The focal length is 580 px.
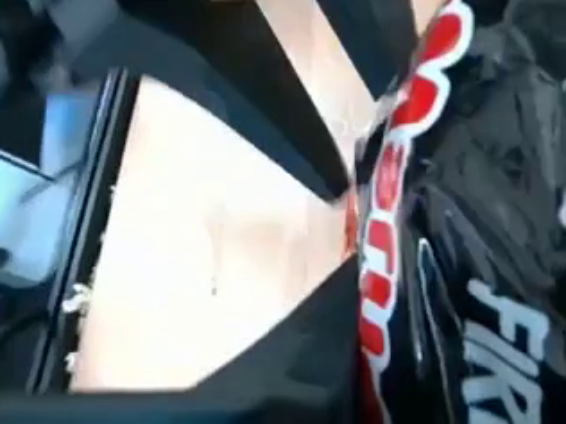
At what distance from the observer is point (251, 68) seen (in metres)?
0.159

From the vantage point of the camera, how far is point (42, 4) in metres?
0.155

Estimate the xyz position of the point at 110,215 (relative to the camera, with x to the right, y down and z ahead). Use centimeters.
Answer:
(-8.8, 0.1, 32.8)

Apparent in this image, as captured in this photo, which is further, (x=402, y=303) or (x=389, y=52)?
(x=389, y=52)

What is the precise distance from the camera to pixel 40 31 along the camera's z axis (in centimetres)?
16.0

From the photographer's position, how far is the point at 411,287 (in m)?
0.067

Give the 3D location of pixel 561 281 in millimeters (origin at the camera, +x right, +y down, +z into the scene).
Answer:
(29, 7, 57)

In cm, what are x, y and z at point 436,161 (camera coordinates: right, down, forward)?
(1.8, -0.6, 6.6)

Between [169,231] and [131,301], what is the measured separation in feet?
0.114

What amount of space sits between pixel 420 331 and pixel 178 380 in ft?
0.604

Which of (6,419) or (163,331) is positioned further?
(163,331)

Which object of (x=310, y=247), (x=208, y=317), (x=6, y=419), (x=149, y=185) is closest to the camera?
(x=6, y=419)

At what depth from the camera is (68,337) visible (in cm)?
30.4

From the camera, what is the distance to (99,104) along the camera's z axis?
0.388 meters

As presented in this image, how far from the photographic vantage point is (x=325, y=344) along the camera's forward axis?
0.068 m

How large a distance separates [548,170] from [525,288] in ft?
0.042

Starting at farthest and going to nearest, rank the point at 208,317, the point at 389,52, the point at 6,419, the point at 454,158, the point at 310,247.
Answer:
the point at 208,317, the point at 310,247, the point at 389,52, the point at 454,158, the point at 6,419

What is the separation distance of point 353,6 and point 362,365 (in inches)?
3.45

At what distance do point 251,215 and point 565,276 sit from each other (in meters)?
0.192

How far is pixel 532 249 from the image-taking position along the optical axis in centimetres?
5.8

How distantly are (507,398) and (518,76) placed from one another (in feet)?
0.117

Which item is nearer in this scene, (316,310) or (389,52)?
(316,310)

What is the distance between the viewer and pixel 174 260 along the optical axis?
0.885 feet
